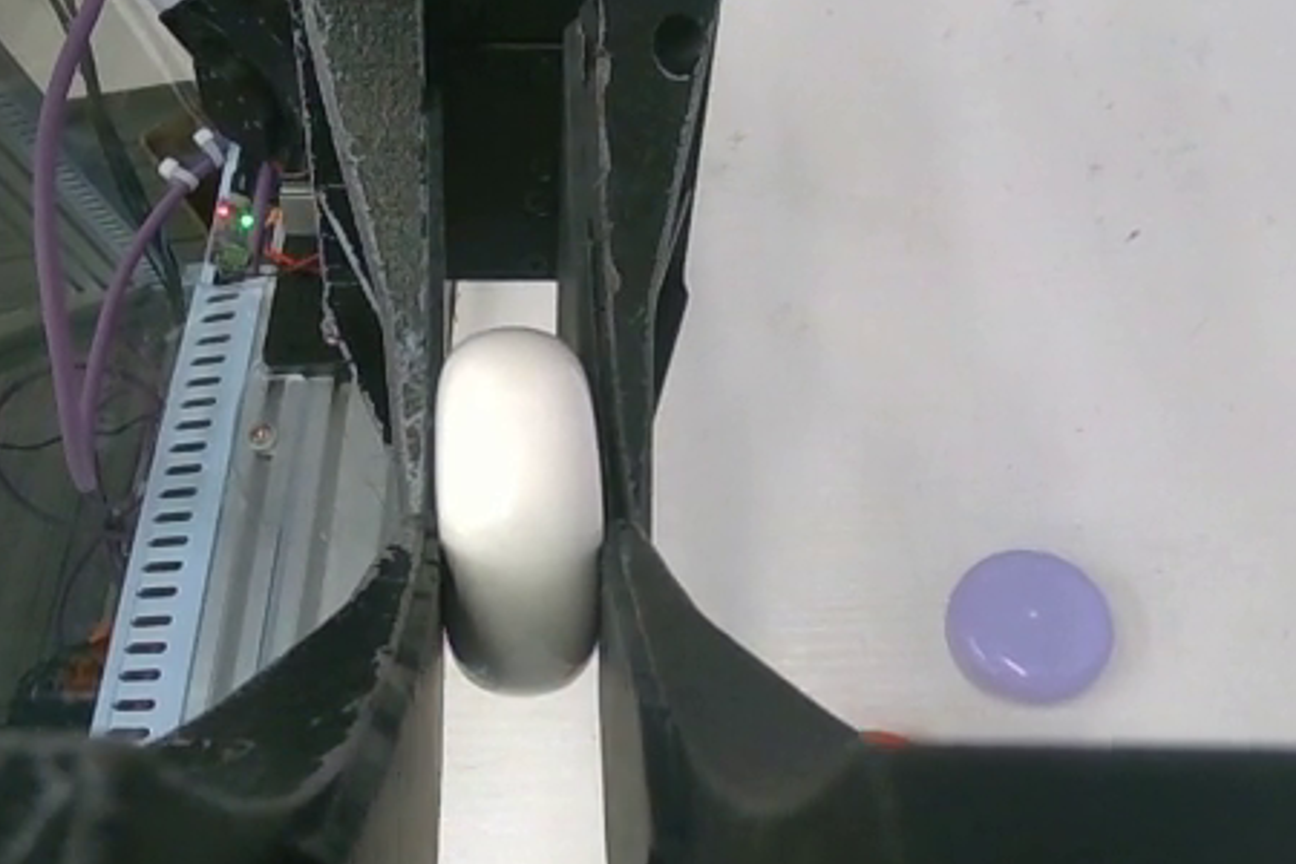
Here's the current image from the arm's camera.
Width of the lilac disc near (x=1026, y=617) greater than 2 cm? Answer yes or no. yes
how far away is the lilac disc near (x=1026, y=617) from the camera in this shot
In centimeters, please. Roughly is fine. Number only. 35
